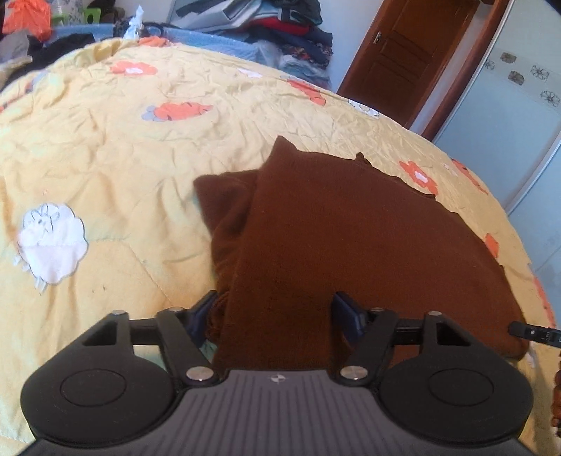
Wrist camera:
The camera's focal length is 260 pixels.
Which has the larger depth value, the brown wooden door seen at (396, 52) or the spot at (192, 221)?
brown wooden door seen at (396, 52)
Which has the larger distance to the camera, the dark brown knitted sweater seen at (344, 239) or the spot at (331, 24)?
spot at (331, 24)
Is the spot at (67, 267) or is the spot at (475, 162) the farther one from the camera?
spot at (475, 162)
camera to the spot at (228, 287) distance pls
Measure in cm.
14.9
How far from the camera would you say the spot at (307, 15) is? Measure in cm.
136.0
